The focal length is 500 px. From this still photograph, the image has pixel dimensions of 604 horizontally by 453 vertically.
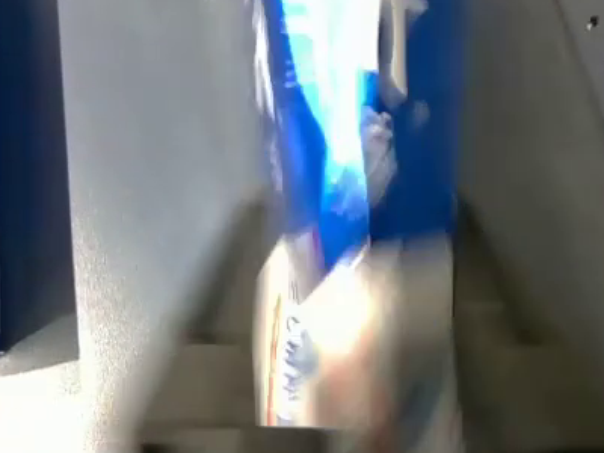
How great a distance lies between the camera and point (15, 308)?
0.15 metres

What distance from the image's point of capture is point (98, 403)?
0.14 m

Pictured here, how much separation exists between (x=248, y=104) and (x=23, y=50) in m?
0.08

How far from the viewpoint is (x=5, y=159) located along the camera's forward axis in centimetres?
16.1

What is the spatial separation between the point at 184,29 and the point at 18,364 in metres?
0.13

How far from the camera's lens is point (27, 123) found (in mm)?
167

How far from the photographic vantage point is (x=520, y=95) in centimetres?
24.1

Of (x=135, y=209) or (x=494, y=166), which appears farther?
(x=494, y=166)

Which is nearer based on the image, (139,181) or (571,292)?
(139,181)

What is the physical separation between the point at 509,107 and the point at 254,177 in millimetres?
134

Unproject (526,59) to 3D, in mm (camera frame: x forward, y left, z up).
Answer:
(249, -112, 84)

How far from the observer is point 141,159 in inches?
6.83

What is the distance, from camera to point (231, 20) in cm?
20.6

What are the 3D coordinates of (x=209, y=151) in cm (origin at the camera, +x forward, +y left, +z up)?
(18.2, 3.4, 2.7)

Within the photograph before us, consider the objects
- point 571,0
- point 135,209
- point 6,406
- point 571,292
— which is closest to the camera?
point 6,406

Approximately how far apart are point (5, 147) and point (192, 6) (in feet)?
0.30

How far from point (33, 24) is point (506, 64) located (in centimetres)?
20.8

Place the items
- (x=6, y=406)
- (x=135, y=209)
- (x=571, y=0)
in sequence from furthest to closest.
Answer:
(x=571, y=0), (x=135, y=209), (x=6, y=406)

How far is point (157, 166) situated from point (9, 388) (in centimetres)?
8.0

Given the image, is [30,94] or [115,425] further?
[30,94]

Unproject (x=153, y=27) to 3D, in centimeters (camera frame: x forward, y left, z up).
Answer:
(19.4, 5.9, 7.7)

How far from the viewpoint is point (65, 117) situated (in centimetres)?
17.1

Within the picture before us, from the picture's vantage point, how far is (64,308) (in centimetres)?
15.0
